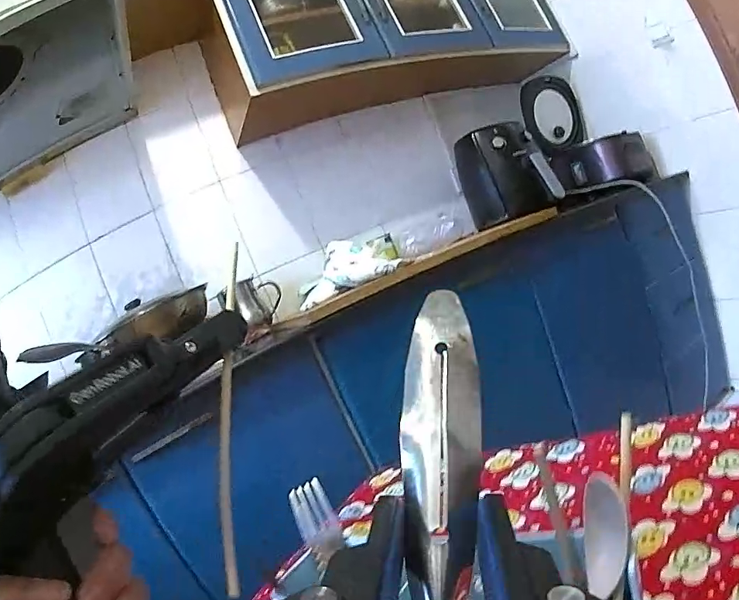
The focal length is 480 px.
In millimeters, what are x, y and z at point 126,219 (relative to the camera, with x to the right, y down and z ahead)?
(-660, -241, 1162)

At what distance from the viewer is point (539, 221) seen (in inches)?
37.59

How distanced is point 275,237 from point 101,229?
493mm

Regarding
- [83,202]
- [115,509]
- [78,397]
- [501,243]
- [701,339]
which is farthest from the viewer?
[701,339]

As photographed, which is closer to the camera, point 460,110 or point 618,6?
point 618,6

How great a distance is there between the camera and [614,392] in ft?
3.432

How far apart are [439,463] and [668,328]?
51.72 inches

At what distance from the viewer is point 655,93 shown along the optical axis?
3.952 feet

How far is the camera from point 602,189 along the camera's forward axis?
1.212 m

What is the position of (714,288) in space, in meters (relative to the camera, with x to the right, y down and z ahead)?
(1.107, -0.090, 1.253)

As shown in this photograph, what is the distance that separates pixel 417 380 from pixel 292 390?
659 mm

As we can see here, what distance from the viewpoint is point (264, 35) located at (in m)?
1.016

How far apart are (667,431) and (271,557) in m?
0.662

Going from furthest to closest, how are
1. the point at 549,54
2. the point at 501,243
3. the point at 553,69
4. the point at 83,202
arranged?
the point at 553,69
the point at 549,54
the point at 83,202
the point at 501,243

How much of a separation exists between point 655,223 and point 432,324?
4.215 ft

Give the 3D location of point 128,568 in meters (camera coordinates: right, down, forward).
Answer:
(-0.099, 0.097, 0.145)

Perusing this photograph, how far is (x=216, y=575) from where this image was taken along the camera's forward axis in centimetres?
68.2

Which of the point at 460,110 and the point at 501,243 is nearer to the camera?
the point at 501,243

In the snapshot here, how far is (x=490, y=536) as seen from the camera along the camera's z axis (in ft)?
0.302

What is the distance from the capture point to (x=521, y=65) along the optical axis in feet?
4.719

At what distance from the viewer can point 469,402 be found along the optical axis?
131 millimetres

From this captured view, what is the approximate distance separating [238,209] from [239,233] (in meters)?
0.069

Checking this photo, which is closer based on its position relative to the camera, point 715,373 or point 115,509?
point 115,509
